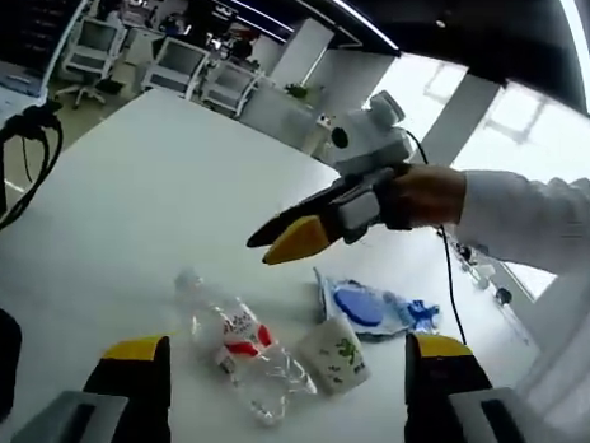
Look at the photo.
Prompt: the depth at the spot at [146, 103]?
Response: ~67.3 centimeters

Prompt: the depth at the spot at [230, 148]?
Response: ~73.2 centimeters

Prompt: the depth at the spot at [261, 191]?
Response: ~61.1 centimeters

Prompt: the depth at the spot at [97, 85]?
Response: ~216.6 centimeters

Prompt: the depth at the spot at [357, 28]?
Response: ~422.9 centimeters

